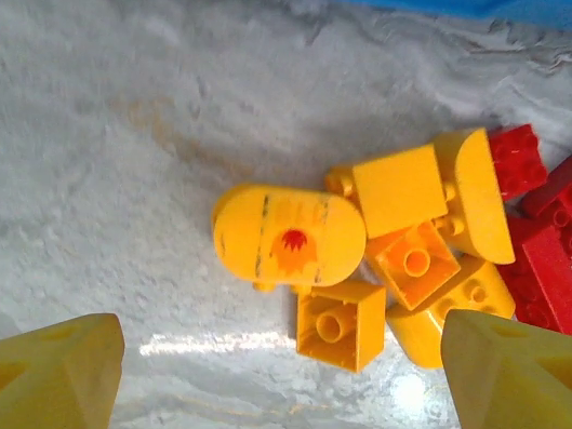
Operator: Working leftmost-first in the camera view, which should be grasped before the other, the yellow brick at <397, 191> or the orange-yellow rounded lego at <298, 239>?
a: the orange-yellow rounded lego
b: the yellow brick
Robot: a: the orange-yellow rounded lego
Operator: If a person described the orange-yellow rounded lego at <298, 239> as being to the left of the yellow brick at <397, 191> here, did they get it right?
a: yes
b: no
Robot: a: yes
